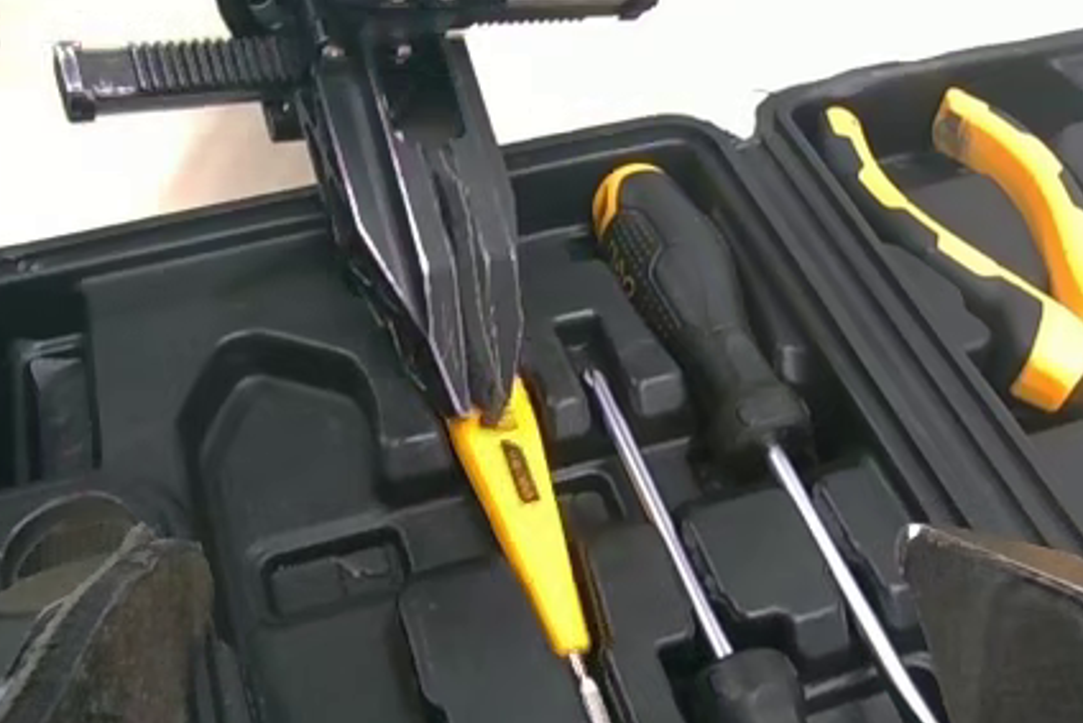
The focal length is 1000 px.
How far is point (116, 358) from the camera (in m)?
0.216
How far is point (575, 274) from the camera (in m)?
0.230
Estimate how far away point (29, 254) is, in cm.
22.2
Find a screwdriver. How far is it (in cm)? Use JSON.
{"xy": [662, 243], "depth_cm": 22.5}
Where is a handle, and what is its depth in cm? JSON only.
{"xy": [1043, 356], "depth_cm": 20.6}
